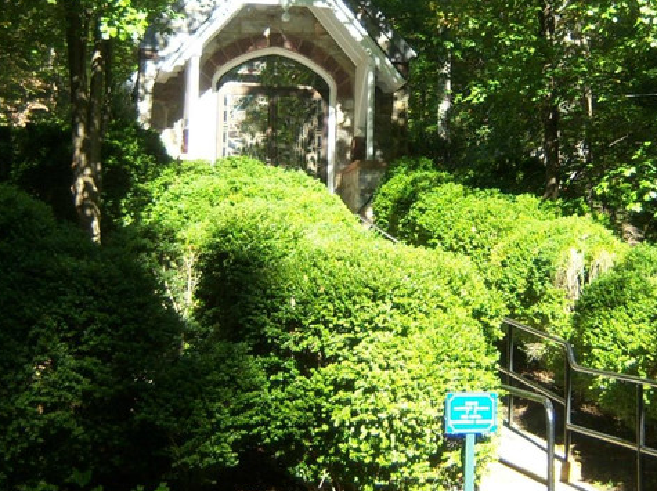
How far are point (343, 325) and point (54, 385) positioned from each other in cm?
196

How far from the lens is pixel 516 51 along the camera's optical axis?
1572 cm

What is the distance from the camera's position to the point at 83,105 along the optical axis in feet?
51.1

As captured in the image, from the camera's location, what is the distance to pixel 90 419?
8.44m

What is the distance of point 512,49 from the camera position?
1585 centimetres

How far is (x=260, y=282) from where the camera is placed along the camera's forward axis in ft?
28.3

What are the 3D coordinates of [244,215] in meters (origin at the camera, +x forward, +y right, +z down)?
(9.30, -0.63, -0.23)

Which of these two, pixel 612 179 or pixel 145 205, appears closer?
pixel 612 179

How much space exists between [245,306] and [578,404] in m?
4.90

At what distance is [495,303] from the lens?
365 inches

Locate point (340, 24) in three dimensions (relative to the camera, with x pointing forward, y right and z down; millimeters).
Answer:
(20638, 209, -3723)

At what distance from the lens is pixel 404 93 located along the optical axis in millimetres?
21680

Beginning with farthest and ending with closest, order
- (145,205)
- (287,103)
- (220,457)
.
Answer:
(287,103) → (145,205) → (220,457)

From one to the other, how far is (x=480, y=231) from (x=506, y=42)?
2782mm

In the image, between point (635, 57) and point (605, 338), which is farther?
point (635, 57)

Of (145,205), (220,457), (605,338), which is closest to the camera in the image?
(220,457)

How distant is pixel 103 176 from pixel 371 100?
208 inches

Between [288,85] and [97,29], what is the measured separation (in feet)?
24.7

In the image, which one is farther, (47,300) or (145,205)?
(145,205)

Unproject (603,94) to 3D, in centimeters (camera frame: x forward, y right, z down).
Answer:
(1569, 351, -192)

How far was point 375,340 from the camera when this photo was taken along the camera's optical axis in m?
8.43

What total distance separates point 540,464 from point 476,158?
9481 mm

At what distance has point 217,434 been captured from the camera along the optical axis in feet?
27.5
